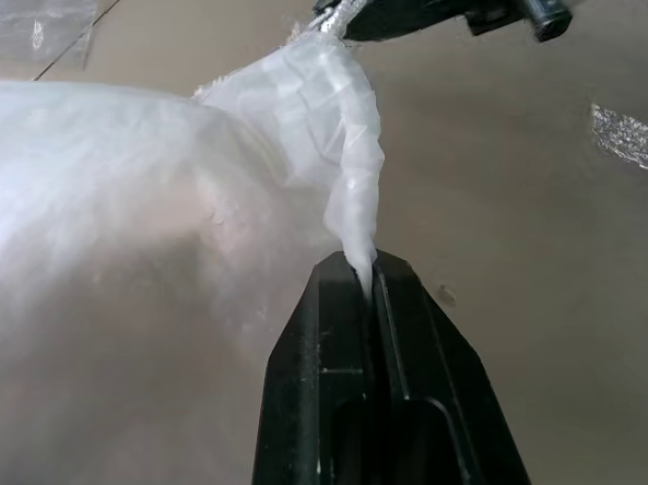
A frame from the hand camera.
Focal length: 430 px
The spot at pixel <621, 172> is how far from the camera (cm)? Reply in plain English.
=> The distance between the lens and the spot at pixel <621, 172> is 26.1 cm.
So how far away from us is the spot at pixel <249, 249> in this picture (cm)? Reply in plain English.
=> The spot at pixel <249, 249> sits 11.2 cm from the camera.
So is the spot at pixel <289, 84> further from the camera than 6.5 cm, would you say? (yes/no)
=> yes
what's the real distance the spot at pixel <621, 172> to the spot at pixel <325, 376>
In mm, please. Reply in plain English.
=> The real-world distance between the spot at pixel <621, 172> and the spot at pixel <325, 376> is approximately 276 mm.
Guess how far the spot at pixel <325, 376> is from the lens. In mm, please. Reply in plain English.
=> From the lens, the spot at pixel <325, 376> is about 61 mm away.
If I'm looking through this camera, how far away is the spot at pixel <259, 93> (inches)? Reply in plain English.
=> The estimated depth of the spot at pixel <259, 93> from the camera is 5.2 in.
